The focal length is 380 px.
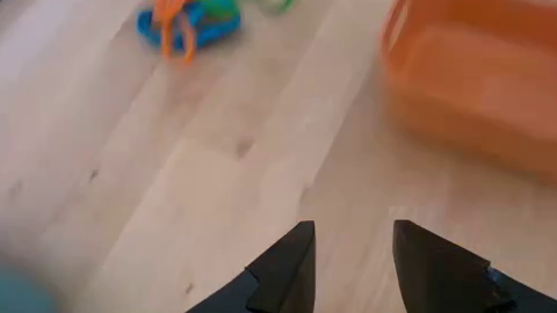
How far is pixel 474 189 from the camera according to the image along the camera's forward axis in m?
0.21

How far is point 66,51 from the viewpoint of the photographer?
0.30m

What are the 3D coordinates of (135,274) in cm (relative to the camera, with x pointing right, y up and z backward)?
(-8.2, -6.8, -22.3)

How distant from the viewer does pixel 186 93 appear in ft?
0.88

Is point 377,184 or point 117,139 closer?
point 377,184

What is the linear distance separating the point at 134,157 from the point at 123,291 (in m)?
0.08

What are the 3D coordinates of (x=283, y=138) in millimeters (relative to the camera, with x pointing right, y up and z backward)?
(4, 11, -242)

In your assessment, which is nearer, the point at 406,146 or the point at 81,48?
the point at 406,146

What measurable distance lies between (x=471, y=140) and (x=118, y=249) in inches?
8.27

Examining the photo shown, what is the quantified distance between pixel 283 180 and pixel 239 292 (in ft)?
0.55

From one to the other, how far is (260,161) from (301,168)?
0.03 meters

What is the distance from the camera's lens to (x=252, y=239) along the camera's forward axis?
0.22 m

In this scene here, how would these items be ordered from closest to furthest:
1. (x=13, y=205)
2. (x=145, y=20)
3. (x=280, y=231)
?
(x=280, y=231), (x=13, y=205), (x=145, y=20)

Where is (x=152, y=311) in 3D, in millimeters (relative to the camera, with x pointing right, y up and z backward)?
(-70, -87, -212)

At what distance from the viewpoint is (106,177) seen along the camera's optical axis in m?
0.25

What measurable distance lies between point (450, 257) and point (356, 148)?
15.9 cm

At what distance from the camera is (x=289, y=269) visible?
2.87 inches

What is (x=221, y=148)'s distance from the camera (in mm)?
246

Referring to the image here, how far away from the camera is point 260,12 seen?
0.29 metres

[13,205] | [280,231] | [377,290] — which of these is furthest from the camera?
[13,205]

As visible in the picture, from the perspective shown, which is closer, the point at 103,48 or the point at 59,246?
the point at 59,246

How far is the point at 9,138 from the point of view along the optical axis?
10.87 inches

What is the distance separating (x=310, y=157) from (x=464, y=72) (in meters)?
0.12
